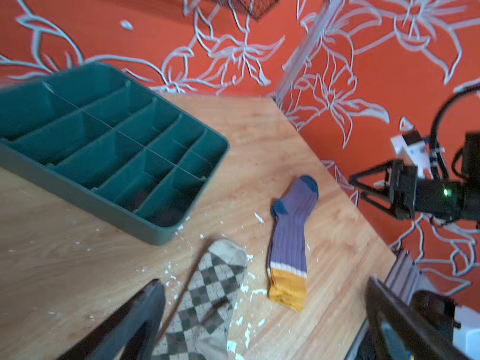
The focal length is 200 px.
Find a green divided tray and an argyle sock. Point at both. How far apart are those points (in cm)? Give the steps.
Green divided tray: pixel (94, 199), depth ≈ 27.1 cm
Argyle sock: pixel (210, 296), depth ≈ 32.5 cm
Gap in the image plane ≈ 20.8 cm
Depth gap = 32.5 - 27.1 = 5.4 cm
Total distance = √(gap in the image plane² + depth gap²) = √(20.8² + 5.4²) = 21.5 cm
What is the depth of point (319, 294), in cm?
42.9
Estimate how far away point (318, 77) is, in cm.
76.9
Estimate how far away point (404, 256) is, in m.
0.65
